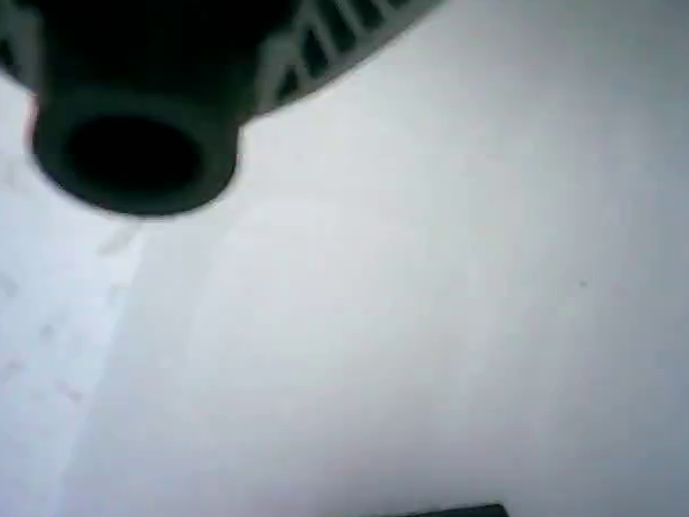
**Question:** Depth reading at point (268, 185) in centimetres? Answer in a sentence.
**Answer:** It's roughly 23.5 centimeters from the lens.

**Question:** From where this photo was taken, how far away is point (322, 324) in centimetres? Tell me briefly.
**Answer:** 24.4 centimeters or so.

**Question:** I'm checking: point (18, 388) further than 20 centimeters from the camera? Reply YES or NO.
**Answer:** YES

**Question:** Find the depth of point (55, 492). I need it in centimetres. Tell me briefly.
**Answer:** Roughly 25.0 centimeters.

**Question:** What's the camera depth reading for point (28, 322) in centimetres? Tell me briefly.
**Answer:** 23.8 centimeters, roughly.

